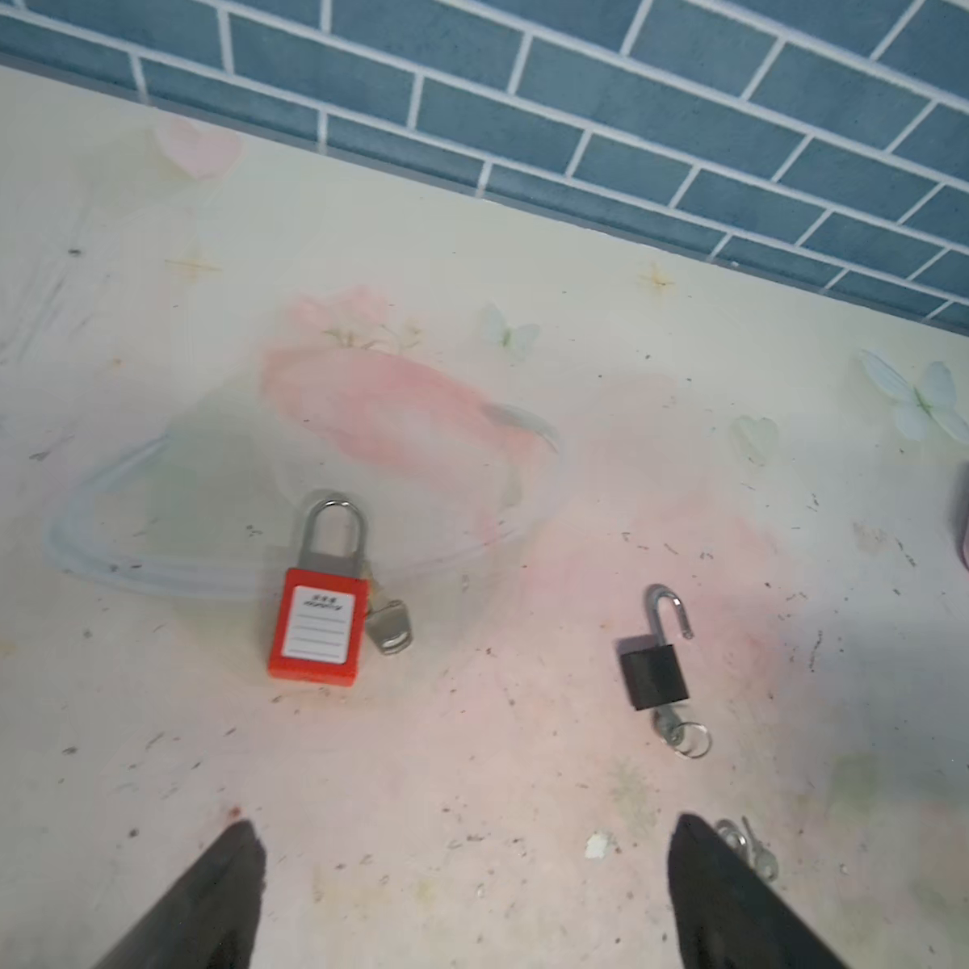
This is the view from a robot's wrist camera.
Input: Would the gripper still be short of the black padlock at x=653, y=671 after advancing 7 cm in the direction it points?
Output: Yes.
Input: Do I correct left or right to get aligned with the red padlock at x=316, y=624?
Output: Left.
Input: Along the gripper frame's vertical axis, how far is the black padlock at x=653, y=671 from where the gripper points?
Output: Down 10.8 cm.
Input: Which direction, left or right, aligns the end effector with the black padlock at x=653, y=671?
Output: Right.
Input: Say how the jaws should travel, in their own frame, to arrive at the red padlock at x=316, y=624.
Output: Left 6.3 cm, then down 5.9 cm, then forward 14.3 cm.
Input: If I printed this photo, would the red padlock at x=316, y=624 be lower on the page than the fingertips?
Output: No.
